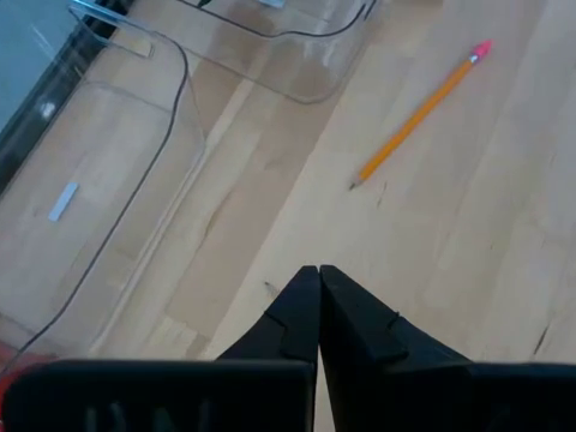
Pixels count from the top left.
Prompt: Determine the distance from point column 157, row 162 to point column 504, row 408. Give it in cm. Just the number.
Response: 35.8

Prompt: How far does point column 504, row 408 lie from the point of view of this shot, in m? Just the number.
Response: 0.036

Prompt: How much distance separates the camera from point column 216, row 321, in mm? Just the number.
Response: 320

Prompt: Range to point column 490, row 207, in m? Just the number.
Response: 0.341

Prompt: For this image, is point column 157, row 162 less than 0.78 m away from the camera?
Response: Yes.

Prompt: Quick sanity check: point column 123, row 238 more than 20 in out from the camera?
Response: No.

